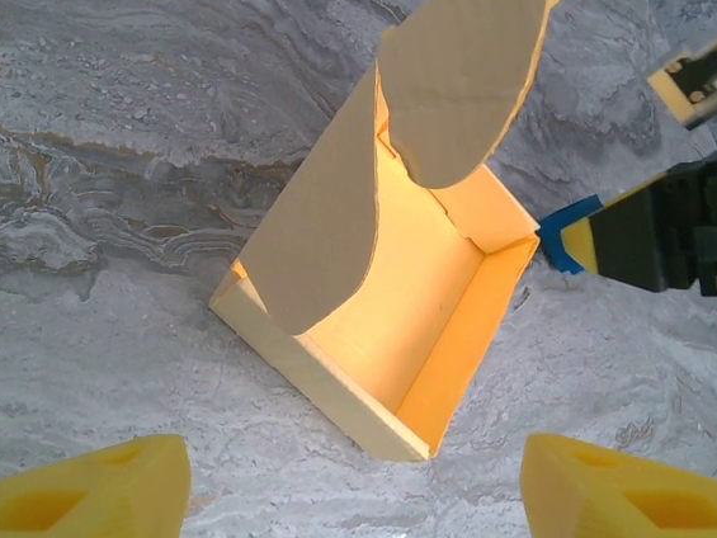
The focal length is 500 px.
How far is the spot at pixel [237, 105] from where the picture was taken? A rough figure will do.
10 inches
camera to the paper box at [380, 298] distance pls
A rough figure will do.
10 inches
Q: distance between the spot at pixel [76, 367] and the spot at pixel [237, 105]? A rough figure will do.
6 inches
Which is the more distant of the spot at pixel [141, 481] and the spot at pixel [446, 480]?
the spot at pixel [446, 480]
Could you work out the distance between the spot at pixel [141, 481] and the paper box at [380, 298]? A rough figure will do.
7 inches
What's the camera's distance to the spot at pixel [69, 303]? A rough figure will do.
7 inches
